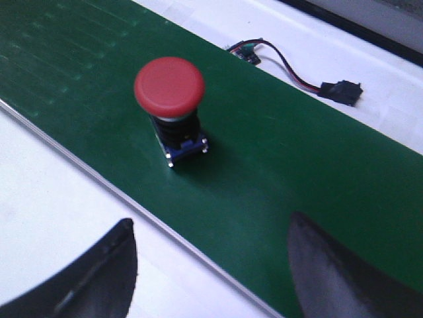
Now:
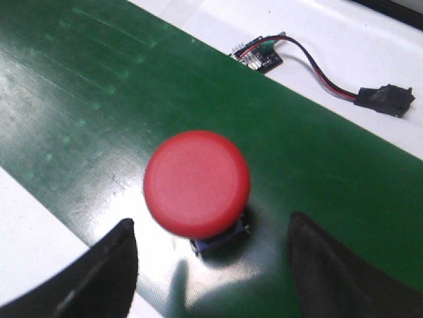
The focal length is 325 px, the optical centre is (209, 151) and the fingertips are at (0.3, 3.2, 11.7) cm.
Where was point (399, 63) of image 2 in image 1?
[352, 65]
